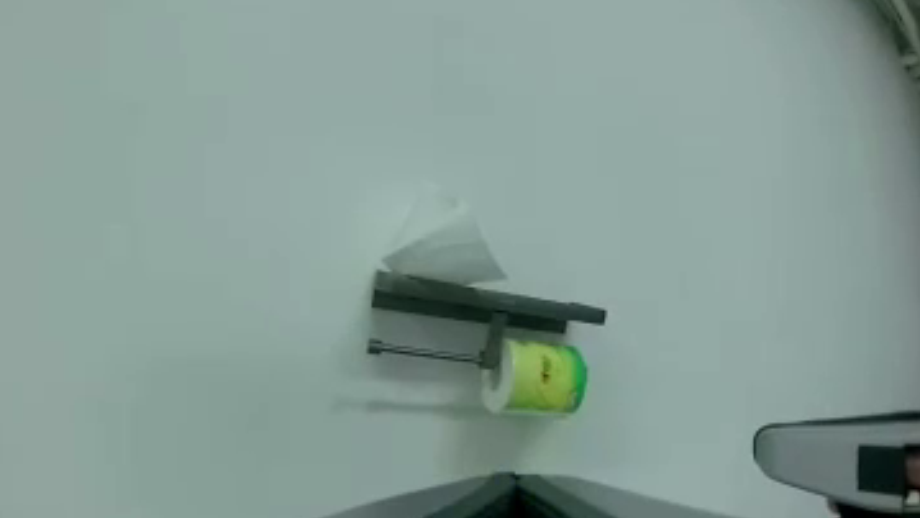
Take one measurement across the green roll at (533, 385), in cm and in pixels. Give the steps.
Physical span: about 8.5 cm
Edges: (531, 414), (537, 343)
Apparent span = sqrt((537 - 531)^2 + (414 - 343)^2) = 71 px
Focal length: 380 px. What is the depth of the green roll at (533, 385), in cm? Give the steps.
Depth = focal length * physical span / apparent span = 380 * 8.5 / 71 = 45.5 cm
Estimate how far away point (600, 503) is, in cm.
8.8
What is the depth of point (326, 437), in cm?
46.3
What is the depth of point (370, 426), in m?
0.482
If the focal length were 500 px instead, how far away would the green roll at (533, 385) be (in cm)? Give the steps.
Depth = focal length * physical span / apparent span = 500 * 8.5 / 71 = 59.9 cm
